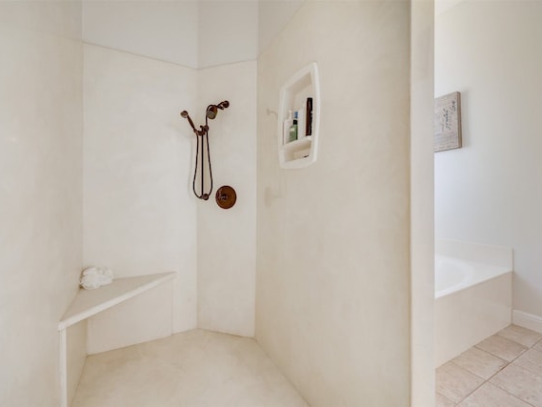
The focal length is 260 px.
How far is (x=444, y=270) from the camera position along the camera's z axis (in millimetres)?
2352

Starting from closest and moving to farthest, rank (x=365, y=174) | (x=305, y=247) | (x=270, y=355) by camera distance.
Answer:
(x=365, y=174) < (x=305, y=247) < (x=270, y=355)

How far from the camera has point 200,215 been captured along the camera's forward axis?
82.6 inches

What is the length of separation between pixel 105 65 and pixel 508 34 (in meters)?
3.09

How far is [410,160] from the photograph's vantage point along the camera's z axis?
83 centimetres

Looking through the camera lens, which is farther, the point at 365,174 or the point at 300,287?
the point at 300,287

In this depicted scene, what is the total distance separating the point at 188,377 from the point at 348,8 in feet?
6.85

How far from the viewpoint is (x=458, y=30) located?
2345 mm

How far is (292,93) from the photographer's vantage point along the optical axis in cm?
152

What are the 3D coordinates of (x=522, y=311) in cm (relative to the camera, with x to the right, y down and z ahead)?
(199, 85, 197)

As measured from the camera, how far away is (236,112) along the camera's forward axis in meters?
1.97

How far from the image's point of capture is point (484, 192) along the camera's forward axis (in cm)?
220

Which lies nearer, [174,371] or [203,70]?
[174,371]

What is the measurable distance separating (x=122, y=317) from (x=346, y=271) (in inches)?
66.3

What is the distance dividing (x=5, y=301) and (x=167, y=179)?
132 cm

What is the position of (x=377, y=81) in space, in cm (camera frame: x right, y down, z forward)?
(40, -45, 94)

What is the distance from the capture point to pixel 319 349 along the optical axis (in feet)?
4.13

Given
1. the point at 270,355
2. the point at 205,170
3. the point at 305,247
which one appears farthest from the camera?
the point at 205,170

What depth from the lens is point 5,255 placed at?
772 mm

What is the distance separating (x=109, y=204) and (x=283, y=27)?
64.1 inches

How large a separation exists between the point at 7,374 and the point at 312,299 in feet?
3.67

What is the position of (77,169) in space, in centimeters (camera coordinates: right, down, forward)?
(-118, -21, 161)

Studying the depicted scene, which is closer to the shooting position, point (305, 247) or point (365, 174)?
point (365, 174)
